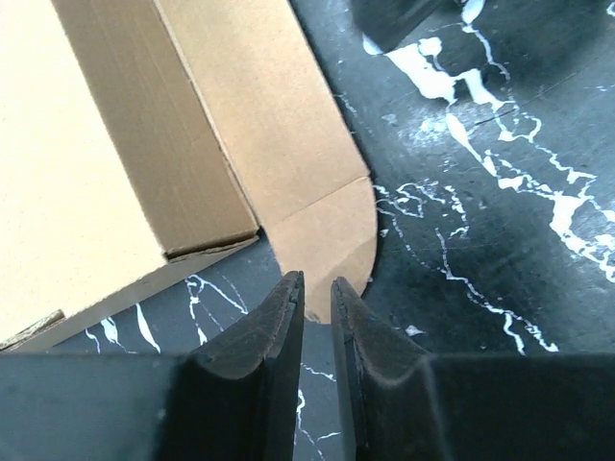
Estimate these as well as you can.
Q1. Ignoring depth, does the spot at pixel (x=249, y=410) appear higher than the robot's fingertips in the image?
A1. no

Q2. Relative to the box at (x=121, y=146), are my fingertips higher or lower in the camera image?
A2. lower

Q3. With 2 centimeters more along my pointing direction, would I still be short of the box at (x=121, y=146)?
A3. yes

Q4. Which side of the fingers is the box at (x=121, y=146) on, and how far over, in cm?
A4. left by 6.7 centimeters

